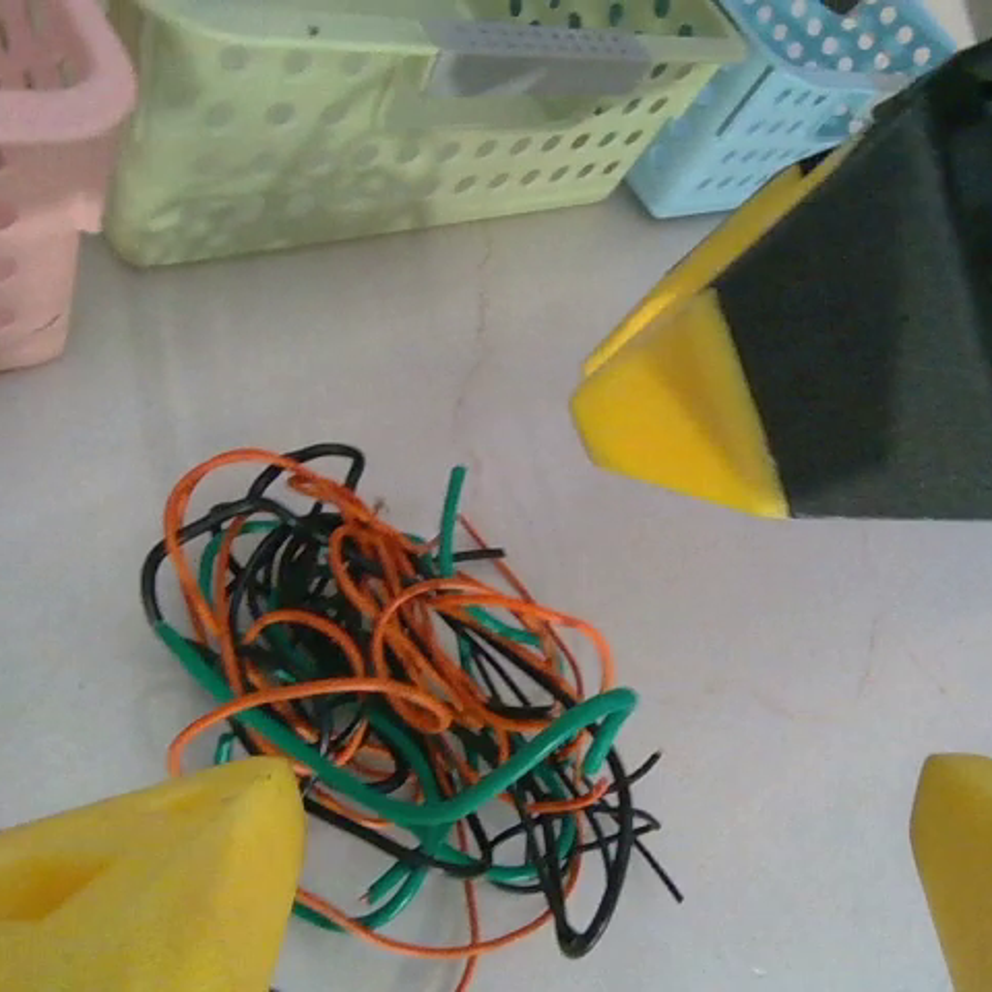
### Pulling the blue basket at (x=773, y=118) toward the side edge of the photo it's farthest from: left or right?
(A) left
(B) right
A

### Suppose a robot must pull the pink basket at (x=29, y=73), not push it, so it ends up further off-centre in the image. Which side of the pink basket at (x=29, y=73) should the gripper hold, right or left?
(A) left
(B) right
A

